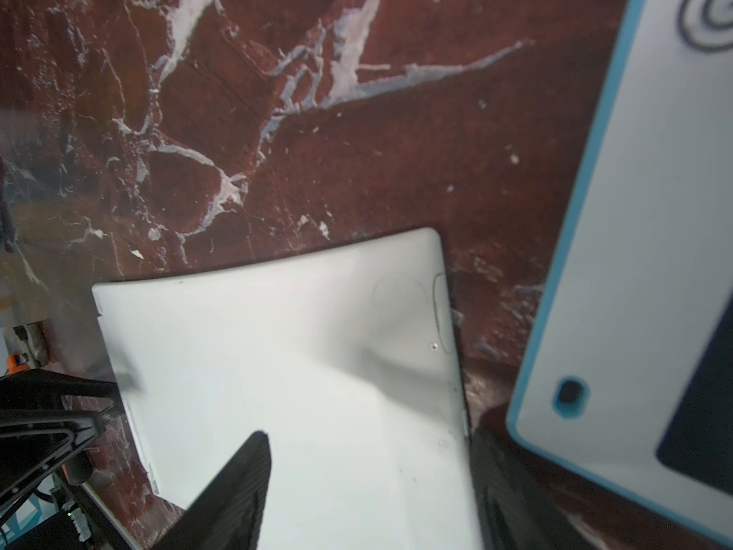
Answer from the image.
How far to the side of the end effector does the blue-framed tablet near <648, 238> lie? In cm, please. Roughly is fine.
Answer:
right: 6
